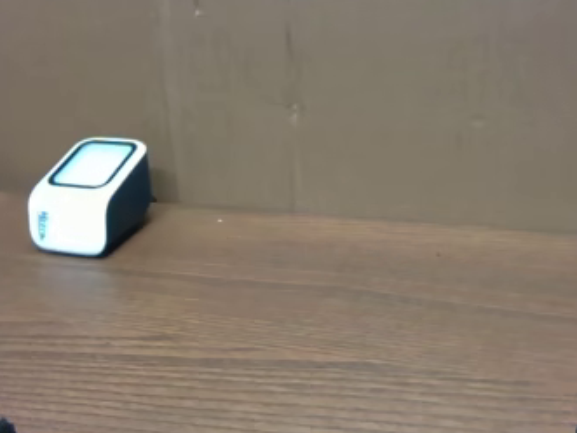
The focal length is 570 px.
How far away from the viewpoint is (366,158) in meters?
0.613

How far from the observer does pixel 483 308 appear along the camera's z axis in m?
0.465

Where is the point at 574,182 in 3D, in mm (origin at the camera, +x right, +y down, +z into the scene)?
(291, -35, 566)

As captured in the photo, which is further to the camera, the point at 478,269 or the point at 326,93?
the point at 326,93

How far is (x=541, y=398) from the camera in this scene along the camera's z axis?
1.186 ft

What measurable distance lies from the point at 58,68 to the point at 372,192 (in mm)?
396

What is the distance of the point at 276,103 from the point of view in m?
0.617

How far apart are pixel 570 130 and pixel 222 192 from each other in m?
0.383

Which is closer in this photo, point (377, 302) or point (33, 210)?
point (377, 302)

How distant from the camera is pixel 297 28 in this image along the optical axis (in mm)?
578

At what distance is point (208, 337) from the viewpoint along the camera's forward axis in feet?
1.438

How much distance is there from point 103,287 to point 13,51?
13.80 inches

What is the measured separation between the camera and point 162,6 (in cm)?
60.8

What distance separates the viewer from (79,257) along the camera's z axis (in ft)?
1.885

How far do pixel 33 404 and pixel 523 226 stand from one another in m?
0.490

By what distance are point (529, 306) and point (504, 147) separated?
182 millimetres

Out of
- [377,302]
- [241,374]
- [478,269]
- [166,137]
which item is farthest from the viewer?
[166,137]

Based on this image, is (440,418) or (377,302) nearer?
(440,418)

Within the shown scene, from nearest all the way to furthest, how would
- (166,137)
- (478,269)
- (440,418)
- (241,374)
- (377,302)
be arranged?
(440,418), (241,374), (377,302), (478,269), (166,137)

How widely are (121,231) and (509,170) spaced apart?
0.405 meters

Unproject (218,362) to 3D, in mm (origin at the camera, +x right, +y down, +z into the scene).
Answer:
(-50, 106, 410)

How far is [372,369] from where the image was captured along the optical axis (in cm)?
39.6

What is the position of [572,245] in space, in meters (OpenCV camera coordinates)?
(0.290, 0.029, 0.565)
